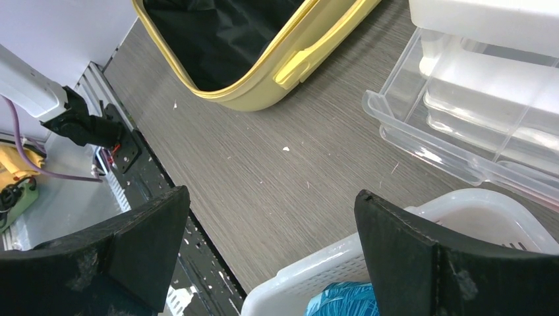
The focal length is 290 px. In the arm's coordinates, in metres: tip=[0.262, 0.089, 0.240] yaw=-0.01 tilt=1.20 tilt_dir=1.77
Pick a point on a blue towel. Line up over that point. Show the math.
Blue towel: at (346, 299)
Spot straight below the gripper: (361, 222)
Error right in the picture ≈ 0.002 m
Error up in the picture ≈ -0.070 m
Picture right, in the arm's axes = (cos(yaw), sin(yaw)) = (cos(-0.01), sin(-0.01)) = (1.000, -0.010)
Picture up, in the arm's axes = (-sin(yaw), cos(yaw)) = (0.010, 1.000)
Move = error right · picture right + error up · picture up = 0.002 · (1.000, -0.010) + (-0.070) · (0.010, 1.000) = (0.001, -0.070) m
New position = tip + move = (0.262, 0.089) + (0.001, -0.070) = (0.263, 0.019) m
Length of the move = √(0.001² + (-0.070)²) = 0.070 m
Already lined up (within 0.02 m)? 0.070 ≥ 0.02, so no
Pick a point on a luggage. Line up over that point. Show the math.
Luggage: at (243, 47)
Spot straight below the gripper: (361, 222)
Error right in the picture ≈ -0.168 m
Error up in the picture ≈ 0.296 m
Picture right, in the arm's axes = (cos(yaw), sin(yaw)) = (cos(-0.01), sin(-0.01)) = (1.000, -0.010)
Picture up, in the arm's axes = (-sin(yaw), cos(yaw)) = (0.010, 1.000)
Move = error right · picture right + error up · picture up = -0.168 · (1.000, -0.010) + 0.296 · (0.010, 1.000) = (-0.165, 0.298) m
New position = tip + move = (0.262, 0.089) + (-0.165, 0.298) = (0.097, 0.387) m
Length of the move = √((-0.165)² + 0.298²) = 0.341 m
Already lined up (within 0.02 m)? 0.341 ≥ 0.02, so no
